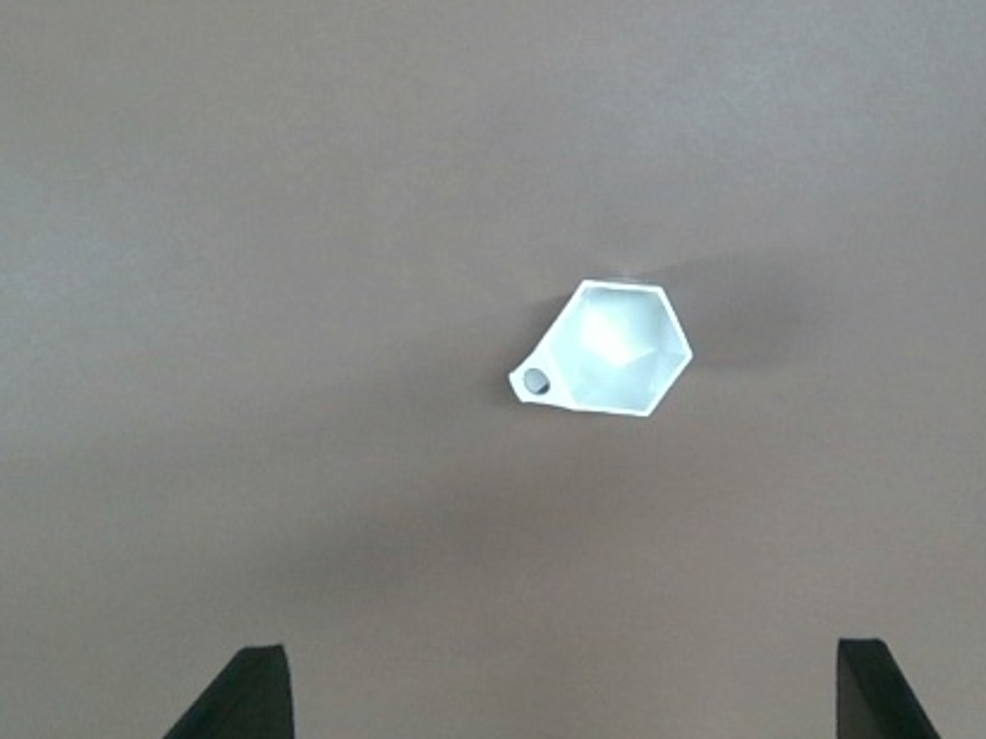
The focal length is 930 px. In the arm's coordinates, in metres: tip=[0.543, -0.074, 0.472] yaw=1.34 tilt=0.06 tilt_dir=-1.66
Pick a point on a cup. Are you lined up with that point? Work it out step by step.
Cup: pixel (616, 352)
Spot straight below the gripper: (641, 327)
Gap right in the picture ~ -0.017 m
Gap up in the picture ~ -0.016 m
Picture right, in the arm's axes = (cos(yaw), sin(yaw)) = (cos(1.34), sin(1.34)) = (0.229, 0.973)
Picture up, in the arm's axes = (-sin(yaw), cos(yaw)) = (-0.973, 0.229)
Move = gap right * picture right + gap up * picture up = -0.017 * (0.229, 0.973) + (-0.016) * (-0.973, 0.229) = (0.012, -0.020) m
Target = tip + move = (0.543, -0.074) + (0.012, -0.020) = (0.555, -0.094) m
Distance to move = sqrt(0.012**2 + (-0.020)**2) = 0.023 m
Lined up (within 0.02 m)? 0.023 >= 0.02, so no
